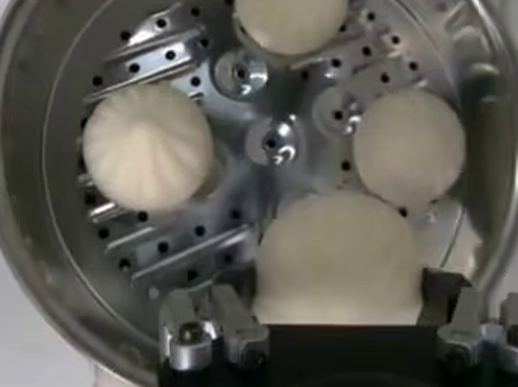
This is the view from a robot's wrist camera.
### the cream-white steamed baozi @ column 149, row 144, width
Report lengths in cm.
My estimate is 7.2cm.

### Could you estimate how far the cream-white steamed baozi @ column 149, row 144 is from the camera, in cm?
It's roughly 27.5cm from the lens.

